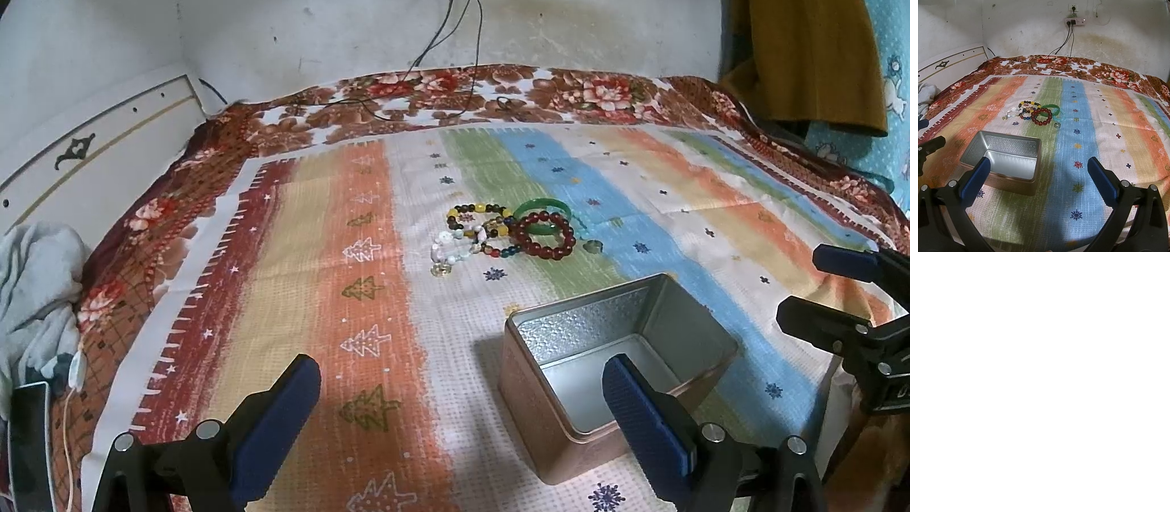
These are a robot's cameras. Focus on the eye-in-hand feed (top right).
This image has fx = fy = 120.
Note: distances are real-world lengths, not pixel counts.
Between the spot at pixel (1015, 85) and the spot at pixel (1084, 181), the distance is 22.1 in.
The spot at pixel (1078, 80) is at a depth of 27.6 in.
In this image, the depth of the spot at pixel (1008, 194) is roughly 7.7 in.
The photo places the spot at pixel (1002, 72) at a depth of 32.0 in.
Depth comparison of the spot at pixel (1015, 85) and the spot at pixel (1127, 46): the farther is the spot at pixel (1127, 46).
The range from the camera to the spot at pixel (1084, 181) is 8.7 in.
Judging by eye, the spot at pixel (1015, 34) is 35.8 in from the camera.
